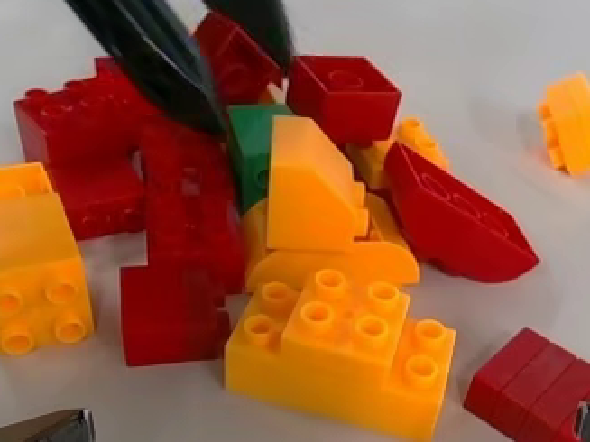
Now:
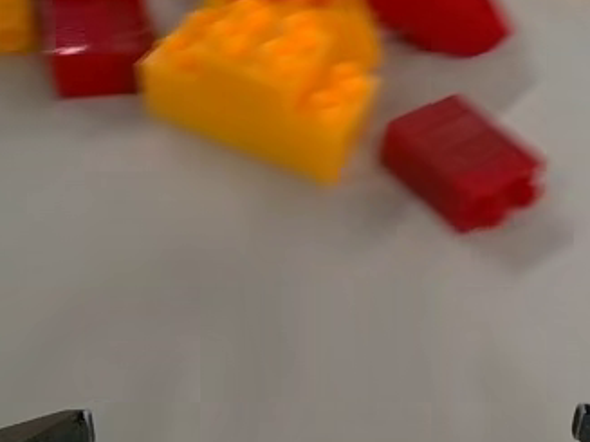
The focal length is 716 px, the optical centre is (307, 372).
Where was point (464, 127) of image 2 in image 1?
[550, 362]
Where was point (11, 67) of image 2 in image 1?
[71, 356]
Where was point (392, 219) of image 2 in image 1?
out of view
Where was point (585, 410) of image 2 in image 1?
on the gripper
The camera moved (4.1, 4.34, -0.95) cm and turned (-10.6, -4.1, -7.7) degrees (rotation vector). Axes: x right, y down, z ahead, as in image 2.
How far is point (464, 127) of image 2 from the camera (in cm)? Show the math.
Match in image 1: (550, 362)
Lens distortion: small
Corrected for the turn = (550, 362) rotated by (10.6, 4.1, 7.7) degrees = (621, 264)
Shift in x = 621 - 464 = 157 px
Pixels from centre = 621 - 307 = 314 px
Depth = (focal length * move right - pixels from centre * move ahead) / shift = (716 * 4.1 - 314 * (-0.95)) / 157 = (2935.6 - (-298.3)) / 157 = 3233.9 / 157 = 20.6 cm
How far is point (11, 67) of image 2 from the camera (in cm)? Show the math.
Match in image 1: (71, 356)
Lens distortion: small
Corrected for the turn = (71, 356) rotated by (10.6, 4.1, 7.7) degrees = (135, 195)
Shift in y = 195 - 67 = 128 px
Pixels from centre = 195 - 372 = -177 px
Depth = (focal length * move down - pixels from centre * move ahead) / shift = (716 * 4.34 - (-177) * (-0.95)) / 128 = (3107.44 - 168.15) / 128 = 2939.29 / 128 = 23.0 cm
